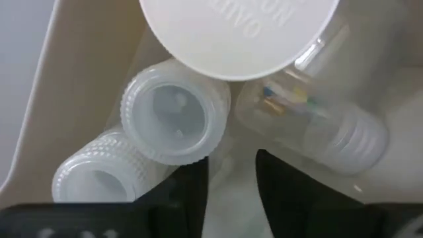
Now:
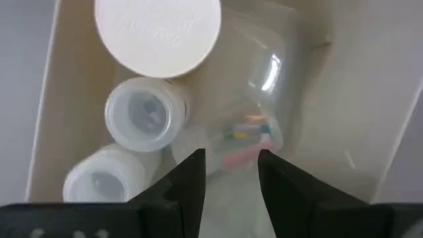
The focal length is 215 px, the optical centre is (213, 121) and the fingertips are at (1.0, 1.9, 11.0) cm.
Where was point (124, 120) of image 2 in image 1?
[144, 118]
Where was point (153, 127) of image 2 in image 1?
[181, 133]
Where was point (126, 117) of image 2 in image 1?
[148, 114]
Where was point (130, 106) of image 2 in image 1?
[157, 99]
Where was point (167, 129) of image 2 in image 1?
[205, 138]
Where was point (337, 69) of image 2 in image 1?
out of view
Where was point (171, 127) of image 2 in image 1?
[211, 137]
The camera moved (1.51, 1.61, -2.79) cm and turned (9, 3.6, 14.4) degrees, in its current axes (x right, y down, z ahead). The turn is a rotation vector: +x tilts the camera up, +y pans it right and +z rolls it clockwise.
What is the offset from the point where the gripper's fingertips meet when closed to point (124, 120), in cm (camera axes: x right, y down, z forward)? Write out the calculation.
Same point in image 1: (144, 118)
Lens distortion: small
Without the rotation = (144, 118) rotated by (-9, -3.6, -14.4) degrees = (133, 172)
Parallax in y = 172 - 120 = 52 px
Pixels from centre = 172 - 121 = 51 px
Depth = (focal length × move down - pixels from centre × move ahead) / parallax = (215 × 1.61 - 51 × (-2.79)) / 52 = (346.15 - (-142.29)) / 52 = 488.44 / 52 = 9.4 cm
Right of the camera = (x - centre x) × depth / focal length = (124 - 213) × 9.4 / 215 = -3.9 cm
Down from the camera = (y - centre y) × depth / focal length = (120 - 121) × 9.4 / 215 = 0.0 cm
From the fingertips = (right, down, depth) - fingertips = (-3.9, 0.0, 9.4) - (1.0, 1.9, 11.0) = (-4.9, -1.9, -1.6) cm
Is that point where the fingertips would close? no
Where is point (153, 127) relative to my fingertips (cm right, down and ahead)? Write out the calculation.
Same point in image 1: (181, 133)
Lens distortion: small
Without the rotation = (181, 133) rotated by (-9, -3.6, -14.4) degrees = (175, 177)
Parallax in y = 177 - 127 = 50 px
Pixels from centre = 177 - 121 = 56 px
Depth = (focal length × move down - pixels from centre × move ahead) / parallax = (215 × 1.61 - 56 × (-2.79)) / 50 = (346.15 - (-156.24)) / 50 = 502.39 / 50 = 10.0 cm
Right of the camera = (x - centre x) × depth / focal length = (153 - 213) × 10.0 / 215 = -2.8 cm
Down from the camera = (y - centre y) × depth / focal length = (127 - 121) × 10.0 / 215 = 0.3 cm
From the fingertips = (right, down, depth) - fingertips = (-2.8, 0.3, 10.0) - (1.0, 1.9, 11.0) = (-3.8, -1.6, -1.0) cm
Is that point where the fingertips would close? no
